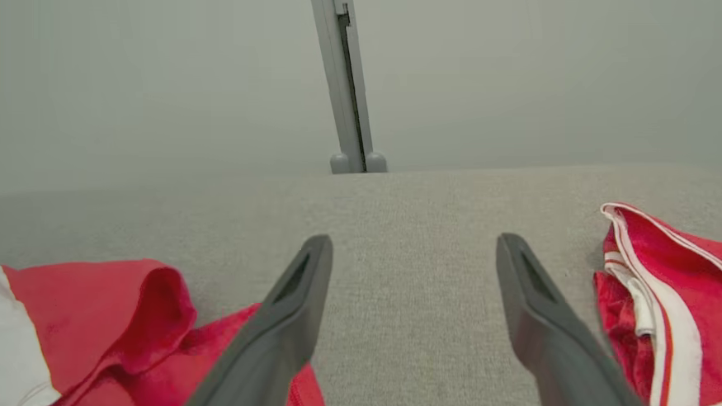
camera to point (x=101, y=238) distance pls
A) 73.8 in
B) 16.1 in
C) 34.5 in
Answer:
B
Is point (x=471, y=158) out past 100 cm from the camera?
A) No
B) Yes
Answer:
A
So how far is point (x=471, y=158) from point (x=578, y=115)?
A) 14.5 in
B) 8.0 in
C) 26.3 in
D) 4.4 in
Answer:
B
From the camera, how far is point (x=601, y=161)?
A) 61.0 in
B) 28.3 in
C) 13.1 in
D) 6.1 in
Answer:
B
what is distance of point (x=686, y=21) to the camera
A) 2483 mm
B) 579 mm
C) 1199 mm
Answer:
B
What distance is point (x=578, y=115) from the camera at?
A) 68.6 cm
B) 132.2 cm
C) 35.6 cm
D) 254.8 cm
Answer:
A
